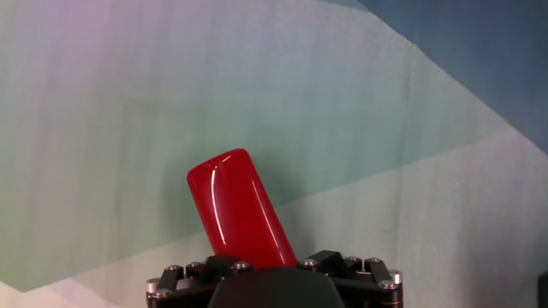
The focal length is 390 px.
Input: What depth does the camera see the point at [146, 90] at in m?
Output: Roughly 0.299 metres from the viewpoint.
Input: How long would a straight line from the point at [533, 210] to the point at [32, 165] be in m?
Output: About 0.380 metres.
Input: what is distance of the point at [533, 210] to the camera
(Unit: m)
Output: Close to 0.288 metres.
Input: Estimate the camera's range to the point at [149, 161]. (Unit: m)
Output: Looks like 0.296 metres.
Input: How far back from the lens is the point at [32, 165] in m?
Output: I'd estimate 0.298 metres.
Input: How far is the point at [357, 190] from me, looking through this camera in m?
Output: Roughly 0.292 metres from the viewpoint.
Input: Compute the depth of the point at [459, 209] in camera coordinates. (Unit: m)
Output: It's 0.289 metres away.
